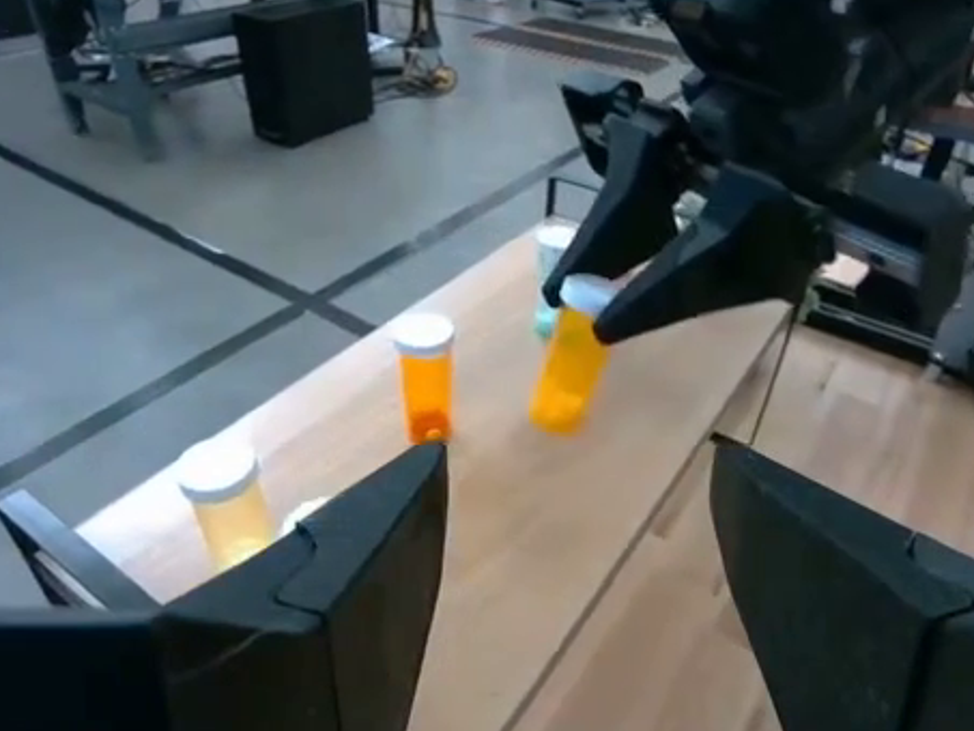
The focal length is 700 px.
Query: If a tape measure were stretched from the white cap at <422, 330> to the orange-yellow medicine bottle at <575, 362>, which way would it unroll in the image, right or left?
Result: right
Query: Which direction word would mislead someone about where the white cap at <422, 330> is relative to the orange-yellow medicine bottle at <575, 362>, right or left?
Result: right
